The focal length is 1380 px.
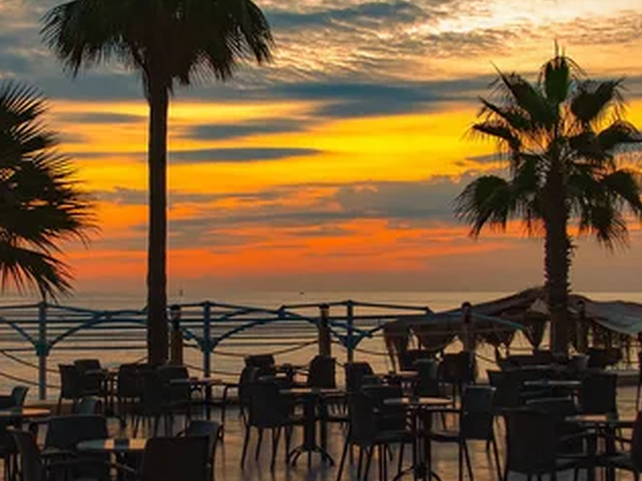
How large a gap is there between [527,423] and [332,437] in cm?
641

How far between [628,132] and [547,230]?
2130mm

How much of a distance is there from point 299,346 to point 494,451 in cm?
791

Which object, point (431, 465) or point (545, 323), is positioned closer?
point (431, 465)

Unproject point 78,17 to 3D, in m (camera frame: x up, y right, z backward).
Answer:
(3.06, -3.32, -18.90)

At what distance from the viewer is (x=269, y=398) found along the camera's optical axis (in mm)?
13426

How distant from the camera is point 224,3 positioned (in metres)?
19.2

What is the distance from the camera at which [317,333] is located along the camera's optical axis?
69.6 feet

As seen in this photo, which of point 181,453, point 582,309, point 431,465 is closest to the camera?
point 181,453

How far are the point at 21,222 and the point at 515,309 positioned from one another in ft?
47.7

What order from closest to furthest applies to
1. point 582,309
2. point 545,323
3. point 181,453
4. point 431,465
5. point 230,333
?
point 181,453 → point 431,465 → point 230,333 → point 582,309 → point 545,323

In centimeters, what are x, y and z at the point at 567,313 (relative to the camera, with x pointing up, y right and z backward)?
(-125, 423, -2358)

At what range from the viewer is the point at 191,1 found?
19067mm

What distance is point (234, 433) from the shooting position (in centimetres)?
1686

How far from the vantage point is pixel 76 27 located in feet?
62.0

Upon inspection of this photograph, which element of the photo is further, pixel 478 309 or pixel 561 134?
pixel 478 309

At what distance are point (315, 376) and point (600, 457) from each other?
6.53 m

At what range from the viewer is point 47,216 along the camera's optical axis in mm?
16427

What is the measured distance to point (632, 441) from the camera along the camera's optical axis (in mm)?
9919

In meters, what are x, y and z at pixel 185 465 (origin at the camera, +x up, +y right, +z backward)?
(-1.37, -0.82, -8.49)

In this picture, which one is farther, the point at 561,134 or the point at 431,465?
the point at 561,134

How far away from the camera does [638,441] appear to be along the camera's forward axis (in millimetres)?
9871

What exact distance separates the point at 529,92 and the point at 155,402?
9.94 m
